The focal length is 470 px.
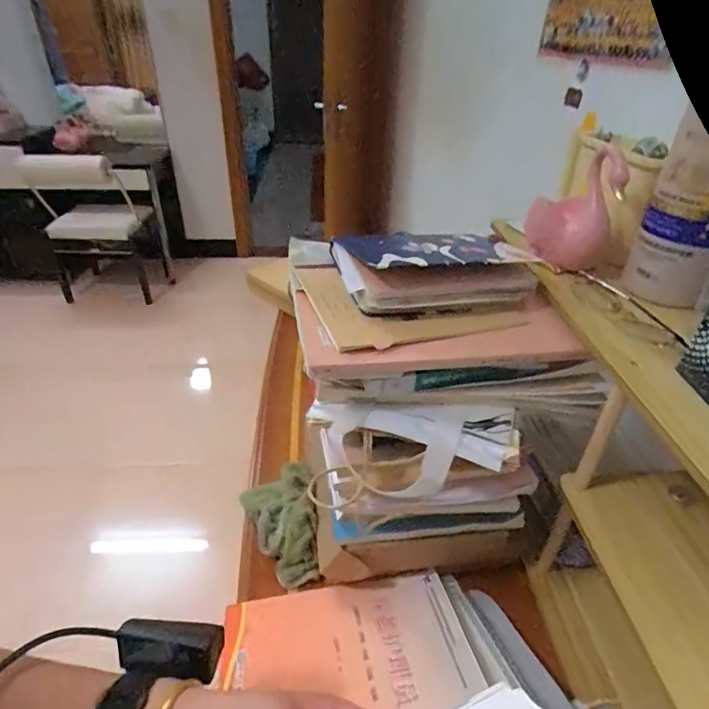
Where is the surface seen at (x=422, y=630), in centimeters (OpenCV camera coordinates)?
(6.9, 27.9, 47.6)

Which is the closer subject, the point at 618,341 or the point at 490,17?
the point at 618,341

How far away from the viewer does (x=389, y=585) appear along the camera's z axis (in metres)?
0.526

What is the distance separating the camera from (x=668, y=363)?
406 mm

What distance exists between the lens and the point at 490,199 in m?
1.247

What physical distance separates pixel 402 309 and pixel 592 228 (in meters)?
0.255

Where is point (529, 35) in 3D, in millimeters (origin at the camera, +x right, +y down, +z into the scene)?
(368, -673, 995)

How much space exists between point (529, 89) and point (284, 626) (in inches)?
44.78

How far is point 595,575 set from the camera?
1.809 feet

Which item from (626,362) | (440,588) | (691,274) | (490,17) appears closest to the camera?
(626,362)

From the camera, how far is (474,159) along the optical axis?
1.159 metres

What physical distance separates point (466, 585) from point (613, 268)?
419 millimetres

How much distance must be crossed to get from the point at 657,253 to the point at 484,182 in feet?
2.611

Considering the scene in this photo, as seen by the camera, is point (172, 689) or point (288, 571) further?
point (288, 571)

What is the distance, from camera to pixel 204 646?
0.331 meters

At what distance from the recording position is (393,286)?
0.453 metres

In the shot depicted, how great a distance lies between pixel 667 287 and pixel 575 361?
12.7cm

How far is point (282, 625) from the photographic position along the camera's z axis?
48.7 centimetres

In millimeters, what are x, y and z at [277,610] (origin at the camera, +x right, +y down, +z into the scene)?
(-83, 274, 505)

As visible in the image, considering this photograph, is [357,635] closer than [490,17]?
Yes

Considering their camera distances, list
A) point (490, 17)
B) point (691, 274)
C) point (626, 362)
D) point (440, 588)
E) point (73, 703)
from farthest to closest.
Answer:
point (490, 17), point (440, 588), point (691, 274), point (626, 362), point (73, 703)

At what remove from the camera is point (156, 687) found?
0.294 meters

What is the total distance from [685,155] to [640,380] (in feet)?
0.737
